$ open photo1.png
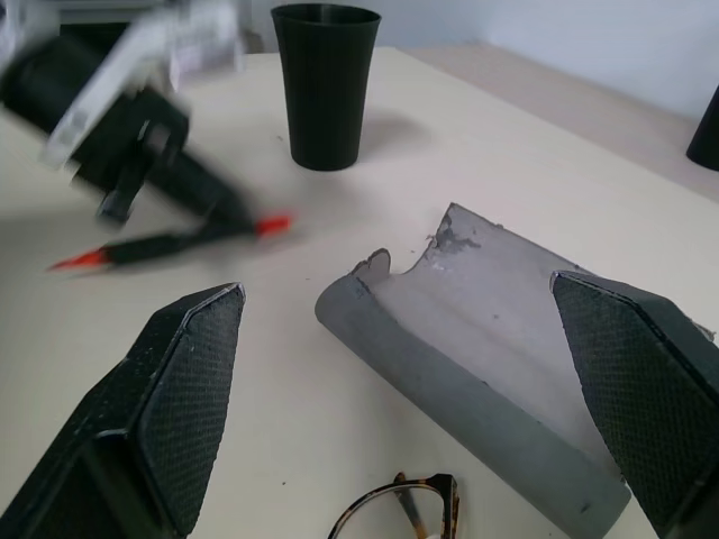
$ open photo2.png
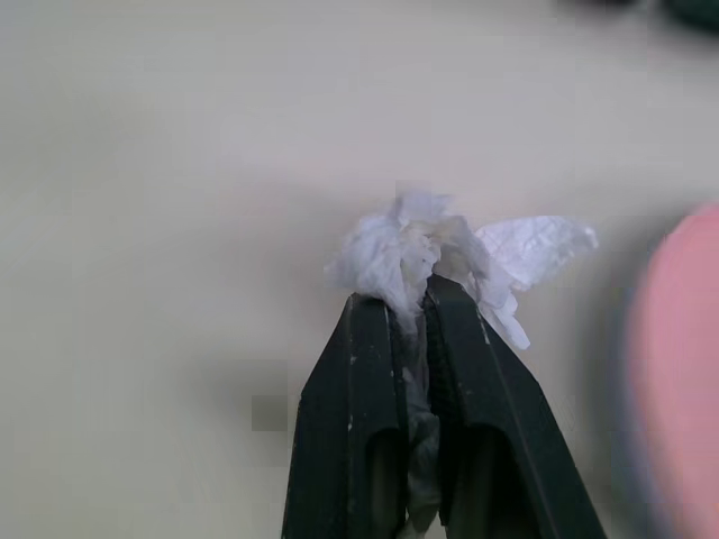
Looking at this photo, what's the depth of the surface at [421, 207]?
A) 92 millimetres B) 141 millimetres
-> A
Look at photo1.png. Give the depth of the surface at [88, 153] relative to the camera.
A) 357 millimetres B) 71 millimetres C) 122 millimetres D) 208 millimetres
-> D
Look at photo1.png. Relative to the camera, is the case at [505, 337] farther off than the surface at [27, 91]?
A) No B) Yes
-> B
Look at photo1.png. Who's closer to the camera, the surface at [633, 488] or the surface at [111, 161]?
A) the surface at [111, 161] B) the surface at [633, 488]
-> B
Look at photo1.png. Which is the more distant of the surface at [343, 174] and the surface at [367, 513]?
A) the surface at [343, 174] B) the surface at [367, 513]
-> A
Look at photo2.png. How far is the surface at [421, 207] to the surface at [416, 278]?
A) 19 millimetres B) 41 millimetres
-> A
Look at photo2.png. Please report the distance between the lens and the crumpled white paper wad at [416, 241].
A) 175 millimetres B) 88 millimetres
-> B
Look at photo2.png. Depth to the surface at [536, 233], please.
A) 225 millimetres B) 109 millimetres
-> B
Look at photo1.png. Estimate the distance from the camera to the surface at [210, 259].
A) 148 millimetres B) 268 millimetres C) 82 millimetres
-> B
